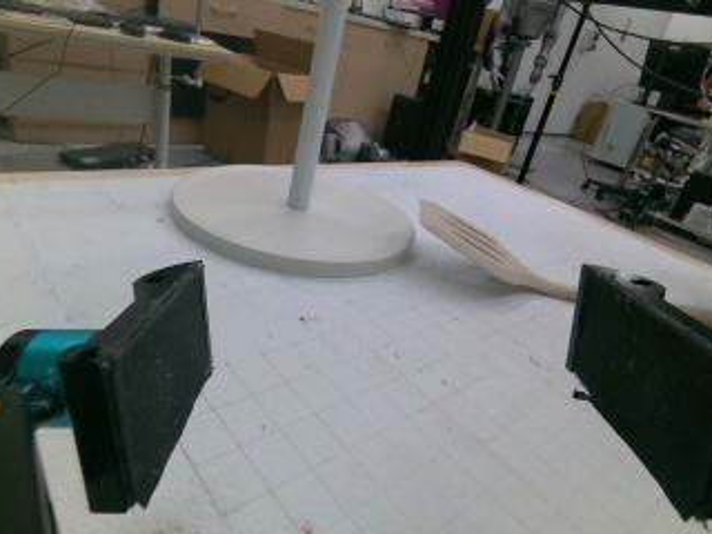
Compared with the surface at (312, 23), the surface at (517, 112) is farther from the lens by 2.6 ft.
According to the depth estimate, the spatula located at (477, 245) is 1.2 ft from the camera.
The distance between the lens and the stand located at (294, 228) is 1.2 ft.
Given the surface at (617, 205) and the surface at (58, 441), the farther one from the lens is the surface at (617, 205).
